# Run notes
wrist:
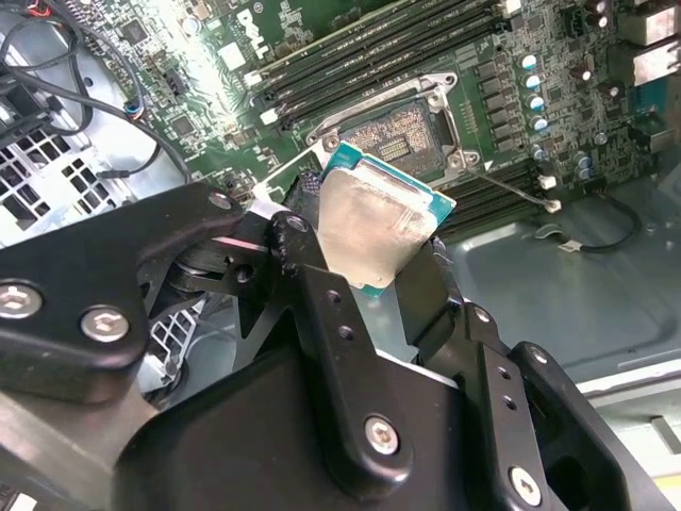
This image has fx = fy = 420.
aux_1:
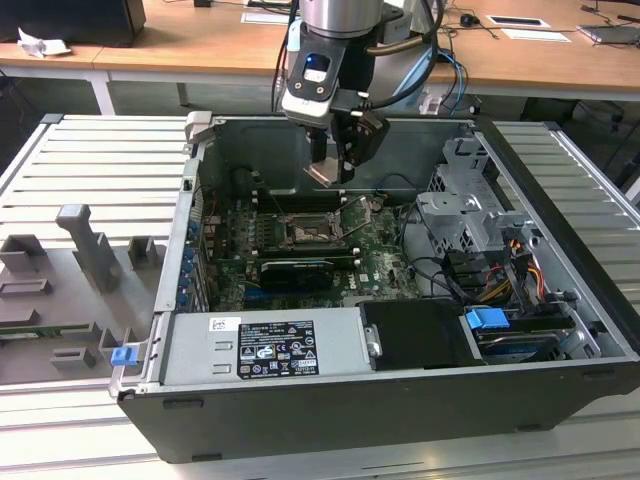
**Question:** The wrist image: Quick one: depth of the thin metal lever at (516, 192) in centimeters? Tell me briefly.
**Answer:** Close to 29.8cm.

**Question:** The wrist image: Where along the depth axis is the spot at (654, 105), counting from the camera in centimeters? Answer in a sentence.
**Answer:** It's about 25.9cm away.

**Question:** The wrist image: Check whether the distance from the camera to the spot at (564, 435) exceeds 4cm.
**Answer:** Yep

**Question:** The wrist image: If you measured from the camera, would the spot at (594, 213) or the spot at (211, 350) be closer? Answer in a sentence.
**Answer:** It looks like the spot at (594, 213) is nearer.

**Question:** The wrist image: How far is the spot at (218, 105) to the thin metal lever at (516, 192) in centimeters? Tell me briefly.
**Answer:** Around 21.1cm, point to point.

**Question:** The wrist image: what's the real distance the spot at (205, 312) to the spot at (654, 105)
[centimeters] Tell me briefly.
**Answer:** approx 36.2cm

